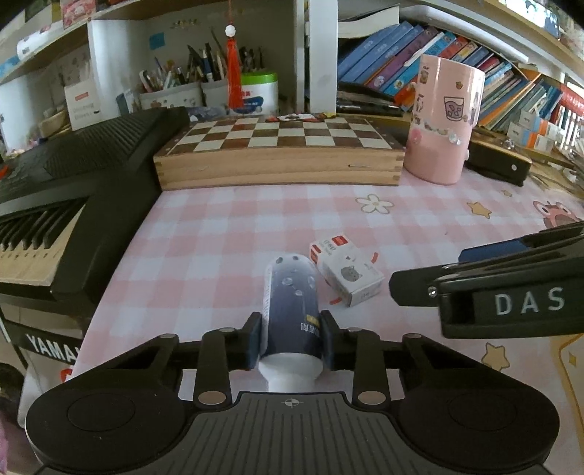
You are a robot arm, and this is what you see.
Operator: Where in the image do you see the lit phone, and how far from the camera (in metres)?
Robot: not in the image
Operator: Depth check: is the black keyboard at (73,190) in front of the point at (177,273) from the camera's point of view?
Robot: no
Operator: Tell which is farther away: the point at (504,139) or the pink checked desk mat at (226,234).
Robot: the point at (504,139)
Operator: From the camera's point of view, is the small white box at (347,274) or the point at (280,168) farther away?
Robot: the point at (280,168)
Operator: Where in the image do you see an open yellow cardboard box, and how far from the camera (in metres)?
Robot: not in this picture
